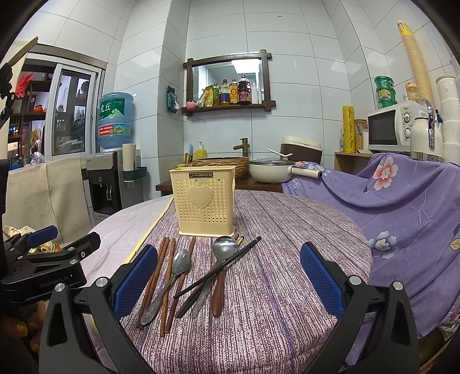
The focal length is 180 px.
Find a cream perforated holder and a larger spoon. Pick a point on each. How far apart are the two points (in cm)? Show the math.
Cream perforated holder: at (202, 201), depth: about 37.6 cm
Larger spoon: at (222, 248), depth: about 30.1 cm
Offset in the image plane: about 9.3 cm
Depth offset = 37.6 - 30.1 = 7.5 cm
Distance = sqrt(offset in the image plane^2 + depth offset^2) = sqrt(9.3^2 + 7.5^2) = 11.9 cm
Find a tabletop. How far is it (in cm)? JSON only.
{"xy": [287, 287], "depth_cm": 22.0}
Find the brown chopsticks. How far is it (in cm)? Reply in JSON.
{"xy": [168, 274], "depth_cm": 25.4}
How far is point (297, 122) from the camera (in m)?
1.25
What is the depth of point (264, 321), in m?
0.17
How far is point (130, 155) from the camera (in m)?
0.92
